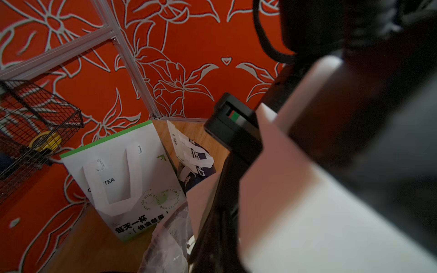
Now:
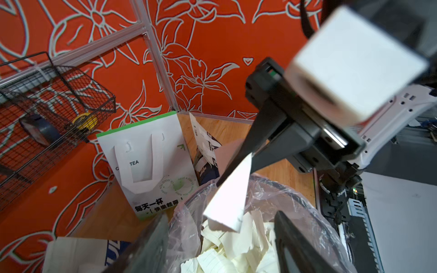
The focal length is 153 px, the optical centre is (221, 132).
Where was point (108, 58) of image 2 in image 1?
[72, 67]
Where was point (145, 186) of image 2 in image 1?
[123, 206]
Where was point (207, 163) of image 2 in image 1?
[190, 172]
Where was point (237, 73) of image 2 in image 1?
[217, 74]
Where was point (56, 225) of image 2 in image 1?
[23, 262]
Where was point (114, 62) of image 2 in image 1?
[80, 71]
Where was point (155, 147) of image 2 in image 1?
[132, 161]
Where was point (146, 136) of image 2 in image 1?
[120, 151]
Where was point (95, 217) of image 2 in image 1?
[71, 245]
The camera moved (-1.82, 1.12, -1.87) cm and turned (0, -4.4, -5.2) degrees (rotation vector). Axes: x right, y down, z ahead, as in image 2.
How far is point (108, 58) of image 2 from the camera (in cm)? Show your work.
Same point in image 1: (72, 67)
Lens distortion: small, but non-square pixels can throw off triangulation
Estimated depth: about 54.1 cm
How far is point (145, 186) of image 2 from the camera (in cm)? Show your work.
Same point in image 1: (123, 206)
Lens distortion: small
Corrected for the turn = (123, 206) rotated by (0, 4.4, 5.2) degrees = (133, 194)
Disparity in x = 133 - 145 = -12 px
Pixels from centre = 133 - 221 = -88 px
Depth = (focal length * move right - pixels from centre * move ahead) / disparity = (153 * (-1.82) - (-88) * (-1.87)) / (-12) = (-278.46 - 164.56) / (-12) = -443.02 / (-12) = 36.9 cm
